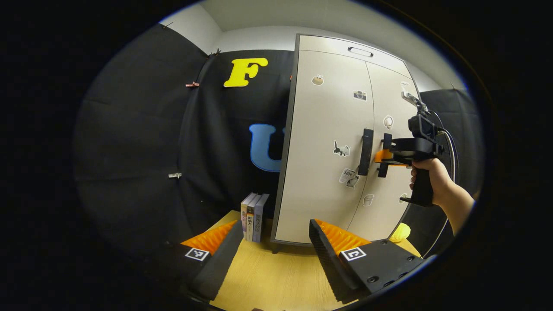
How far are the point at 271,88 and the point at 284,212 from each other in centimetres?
80.8

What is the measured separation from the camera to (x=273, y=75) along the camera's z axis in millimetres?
784

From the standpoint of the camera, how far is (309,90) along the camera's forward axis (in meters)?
0.37

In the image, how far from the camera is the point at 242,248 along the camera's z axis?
1.621 ft

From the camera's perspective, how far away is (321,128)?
1.242 ft

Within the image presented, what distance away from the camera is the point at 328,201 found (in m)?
0.39

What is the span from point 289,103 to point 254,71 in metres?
0.67

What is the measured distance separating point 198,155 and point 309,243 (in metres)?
0.87

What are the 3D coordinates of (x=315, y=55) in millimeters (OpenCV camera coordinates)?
(143, -415, 356)

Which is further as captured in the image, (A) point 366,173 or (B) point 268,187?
(B) point 268,187

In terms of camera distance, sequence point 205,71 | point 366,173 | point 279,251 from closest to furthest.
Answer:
point 366,173, point 279,251, point 205,71

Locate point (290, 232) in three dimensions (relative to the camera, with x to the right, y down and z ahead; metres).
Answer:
(0.055, 0.307, 0.428)

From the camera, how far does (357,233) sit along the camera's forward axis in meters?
0.39

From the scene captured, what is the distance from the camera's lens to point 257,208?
0.53 metres

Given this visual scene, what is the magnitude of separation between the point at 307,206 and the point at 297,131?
26.9cm

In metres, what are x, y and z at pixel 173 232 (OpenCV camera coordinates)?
(-0.736, 0.617, 0.649)

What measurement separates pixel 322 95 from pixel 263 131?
510 mm

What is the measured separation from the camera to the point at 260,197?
62.9cm

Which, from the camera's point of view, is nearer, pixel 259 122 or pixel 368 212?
pixel 368 212

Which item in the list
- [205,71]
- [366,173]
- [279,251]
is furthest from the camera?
[205,71]

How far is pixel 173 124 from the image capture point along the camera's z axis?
2.269 ft

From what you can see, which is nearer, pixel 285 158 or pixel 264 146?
pixel 285 158

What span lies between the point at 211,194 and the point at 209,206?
129 mm
